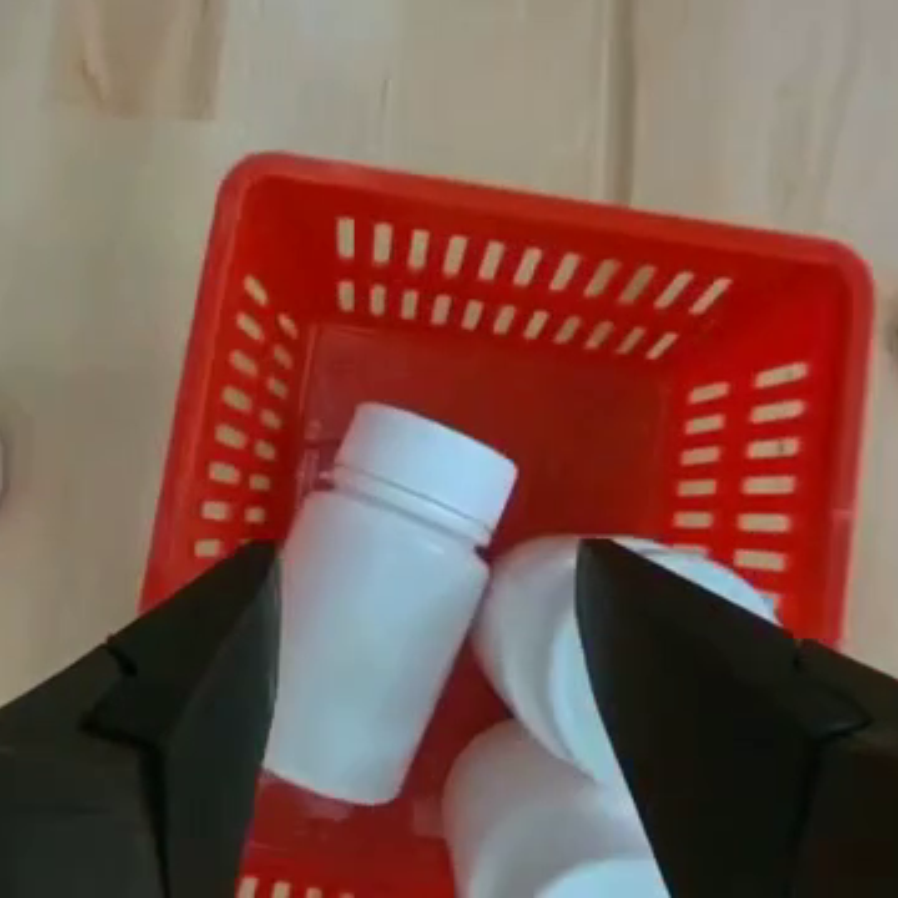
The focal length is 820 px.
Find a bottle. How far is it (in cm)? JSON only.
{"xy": [382, 569], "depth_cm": 14.9}
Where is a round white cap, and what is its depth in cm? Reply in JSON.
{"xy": [415, 452], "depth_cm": 15.0}
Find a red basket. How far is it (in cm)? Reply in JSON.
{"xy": [627, 340], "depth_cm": 18.0}
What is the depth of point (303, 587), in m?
0.151
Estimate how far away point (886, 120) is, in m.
0.200
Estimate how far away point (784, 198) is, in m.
0.198
